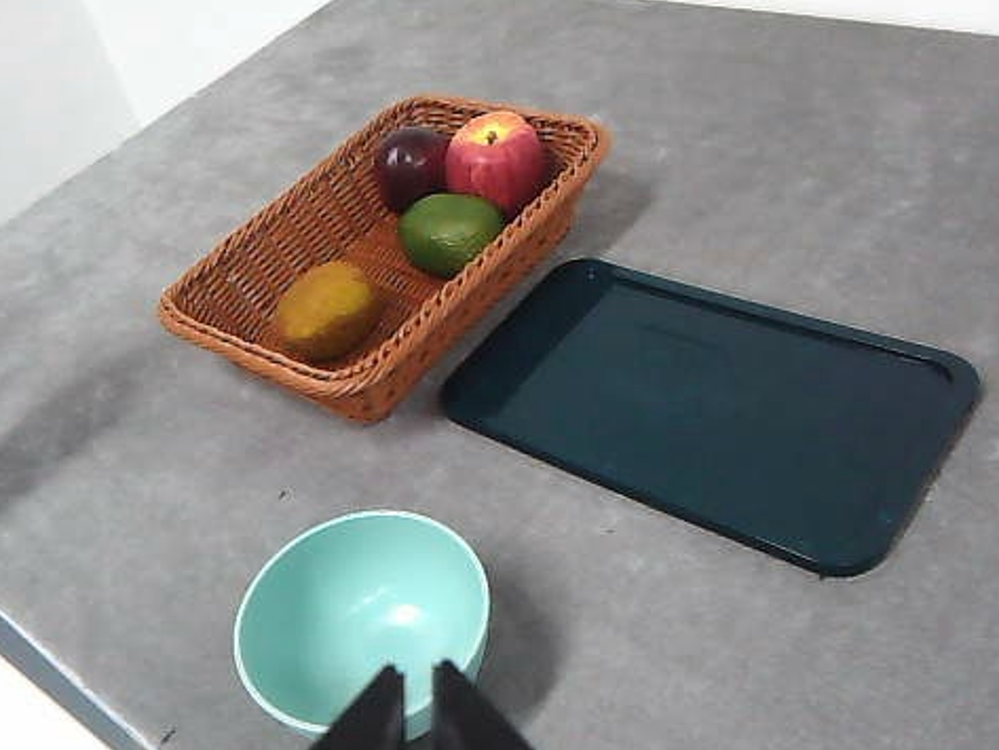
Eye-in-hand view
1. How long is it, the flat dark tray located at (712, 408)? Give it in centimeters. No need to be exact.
27 centimeters
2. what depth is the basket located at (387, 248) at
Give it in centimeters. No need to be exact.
70 centimeters
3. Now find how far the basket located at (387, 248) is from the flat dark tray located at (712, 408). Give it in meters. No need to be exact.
0.28 meters
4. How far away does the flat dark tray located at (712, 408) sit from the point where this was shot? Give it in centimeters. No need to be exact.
54 centimeters
